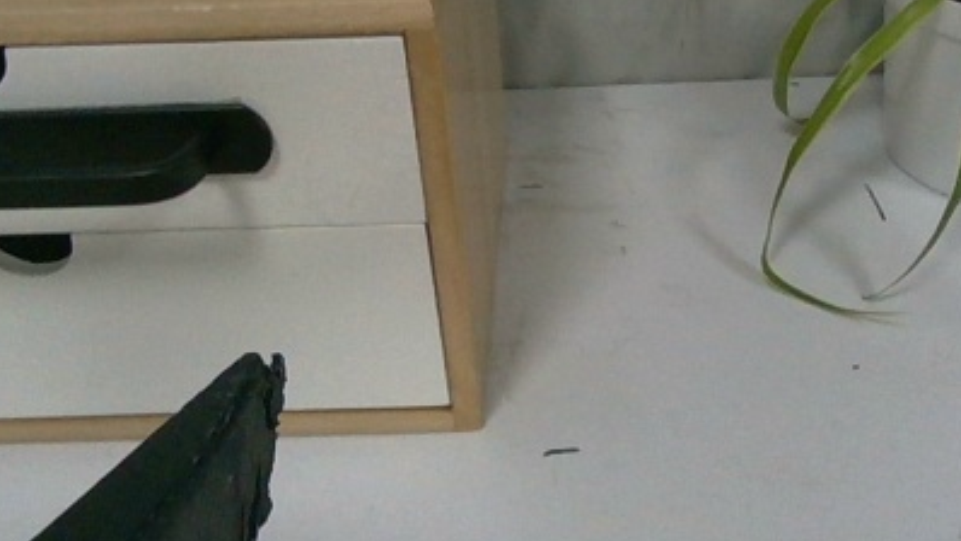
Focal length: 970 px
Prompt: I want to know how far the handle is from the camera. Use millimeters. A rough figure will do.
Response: approx. 335 mm

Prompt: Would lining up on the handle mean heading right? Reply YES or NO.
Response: NO

